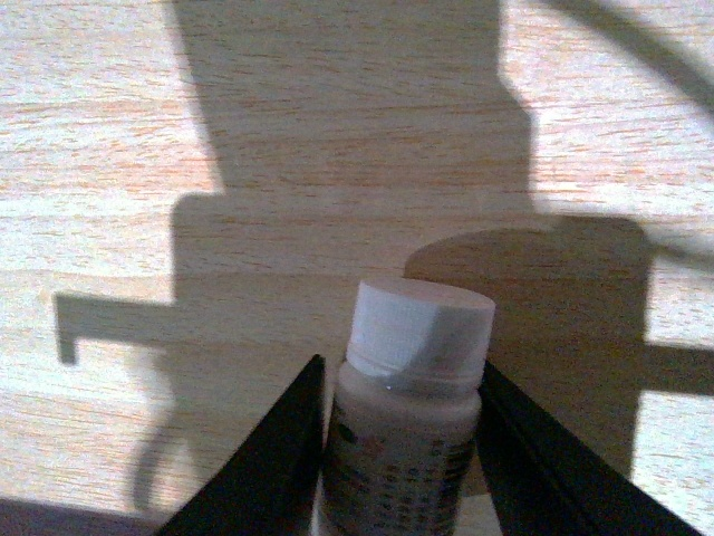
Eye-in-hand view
Estimate, in the real 3D scene, the distance from the spot at column 473, row 373 to the spot at column 108, row 439. Answer in centimetres. -> 10.6
How far back from the lens is the spot at column 520, row 220, in centimetres? -> 9.6
Please report the distance between the lens and the spot at column 254, row 73. Answer in centimetres. -> 10.2
